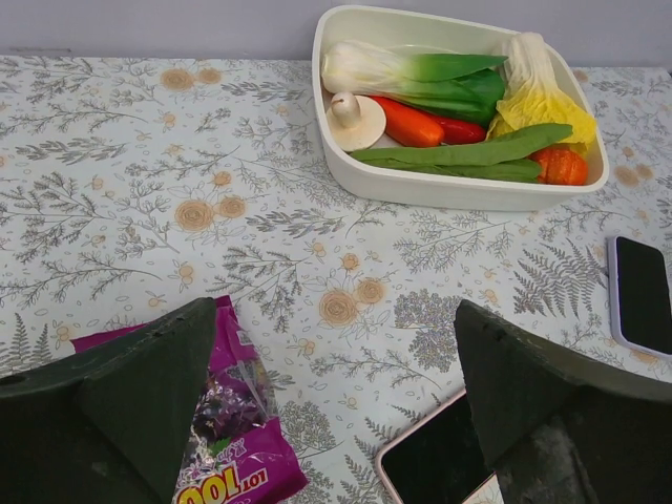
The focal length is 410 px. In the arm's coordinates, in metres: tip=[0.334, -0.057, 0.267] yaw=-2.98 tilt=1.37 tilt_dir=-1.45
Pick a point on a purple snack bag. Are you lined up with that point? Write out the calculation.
Purple snack bag: at (238, 461)
Spot straight below the gripper: (281, 409)
Gap right in the image ≈ -0.031 m
Gap up in the image ≈ -0.045 m
Image right, in the arm's axes = (cos(yaw), sin(yaw)) = (cos(-2.98), sin(-2.98)) = (-0.987, -0.161)
Image up, in the arm's axes = (-sin(yaw), cos(yaw)) = (0.161, -0.987)
Move = gap right × image right + gap up × image up = -0.031 × (-0.987, -0.161) + (-0.045) × (0.161, -0.987) = (0.023, 0.049) m
New position = tip + move = (0.334, -0.057) + (0.023, 0.049) = (0.357, -0.008) m
Distance to move = √(0.023² + 0.049²) = 0.054 m
Lined up (within 0.02 m)? 0.054 ≥ 0.02, so no
